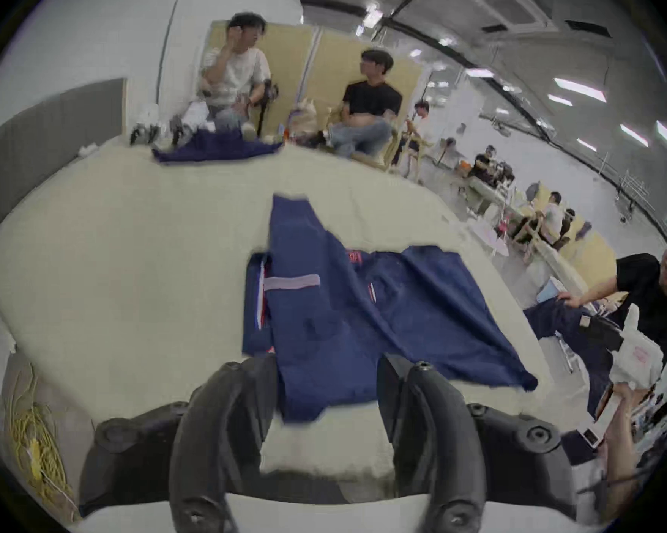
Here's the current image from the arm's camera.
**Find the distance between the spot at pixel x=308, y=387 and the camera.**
22.6 cm

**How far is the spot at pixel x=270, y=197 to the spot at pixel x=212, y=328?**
39.4 cm

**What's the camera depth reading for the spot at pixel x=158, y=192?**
42.8 cm

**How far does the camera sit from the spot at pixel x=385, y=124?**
113.4 cm

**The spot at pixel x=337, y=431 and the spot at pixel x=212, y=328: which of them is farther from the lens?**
The spot at pixel x=212, y=328

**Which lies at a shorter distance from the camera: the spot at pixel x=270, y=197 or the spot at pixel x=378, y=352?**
The spot at pixel x=378, y=352

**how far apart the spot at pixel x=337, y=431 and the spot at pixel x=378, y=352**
12.9 cm

